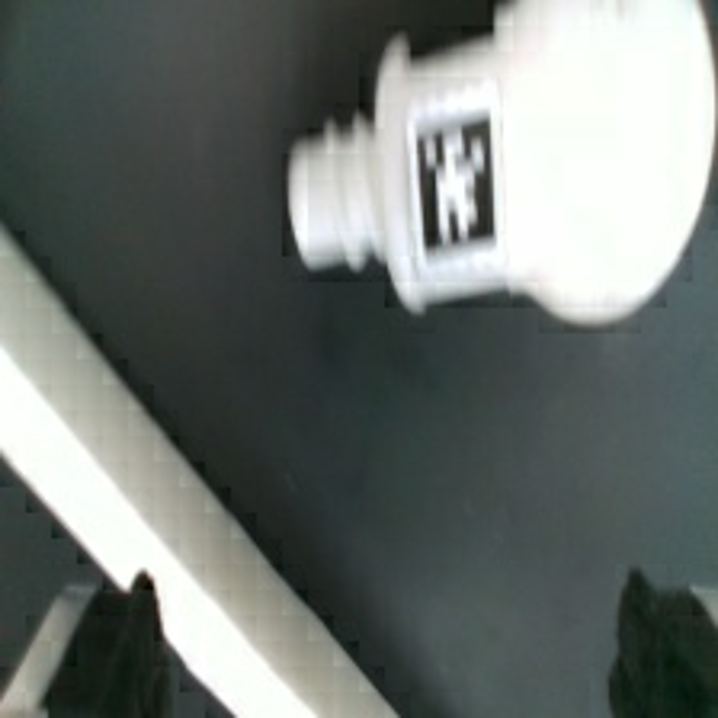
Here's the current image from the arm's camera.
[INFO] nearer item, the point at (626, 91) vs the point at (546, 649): the point at (626, 91)
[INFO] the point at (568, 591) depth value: 22.2 centimeters
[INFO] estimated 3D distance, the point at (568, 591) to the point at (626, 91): 13.3 centimeters
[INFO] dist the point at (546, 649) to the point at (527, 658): 0.9 centimeters
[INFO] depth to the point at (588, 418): 20.3 centimeters
